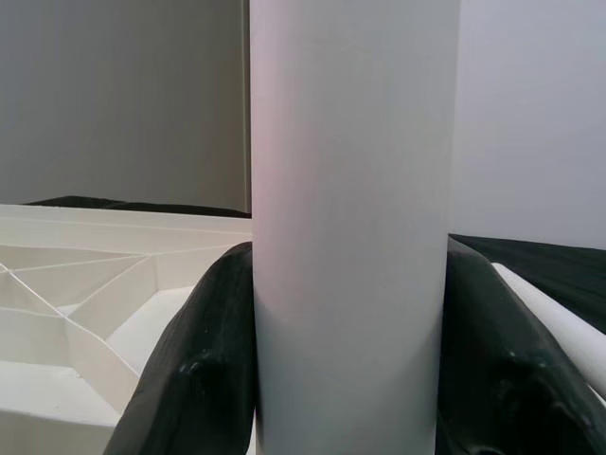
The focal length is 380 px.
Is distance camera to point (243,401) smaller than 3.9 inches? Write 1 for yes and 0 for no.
1
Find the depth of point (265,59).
2.5 inches.
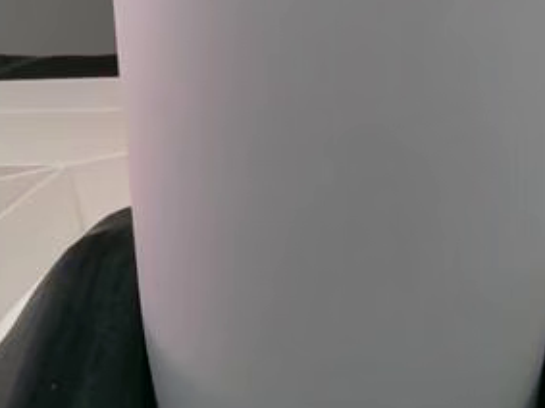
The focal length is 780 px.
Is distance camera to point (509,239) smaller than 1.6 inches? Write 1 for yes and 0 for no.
0
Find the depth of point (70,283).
2.7 inches.
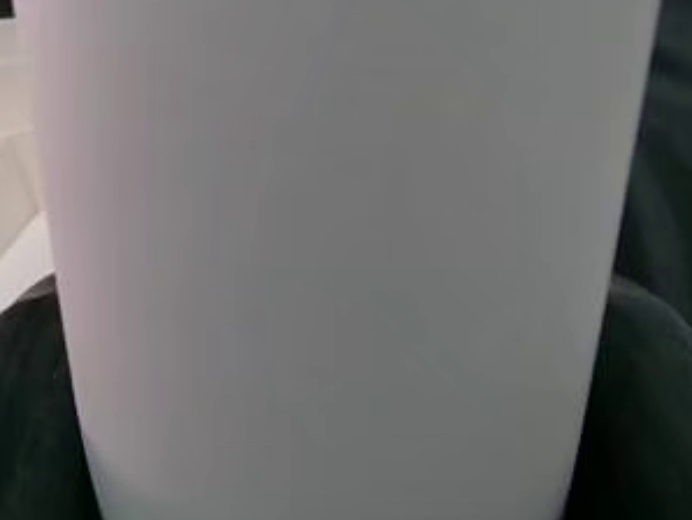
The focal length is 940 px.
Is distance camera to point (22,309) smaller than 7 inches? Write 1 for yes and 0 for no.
1
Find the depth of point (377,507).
2.3 inches.
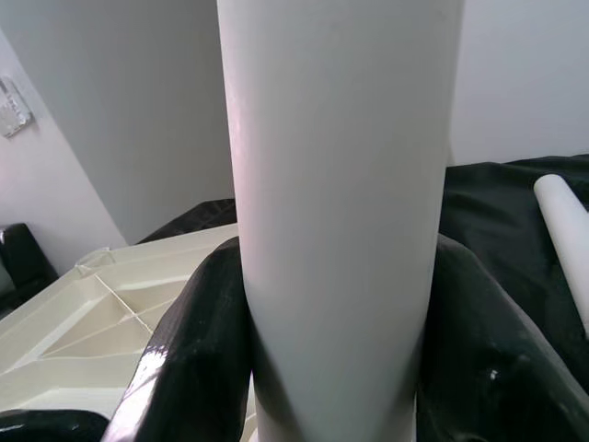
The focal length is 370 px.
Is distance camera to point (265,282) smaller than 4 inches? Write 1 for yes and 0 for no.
1
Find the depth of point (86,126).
34.8 inches.
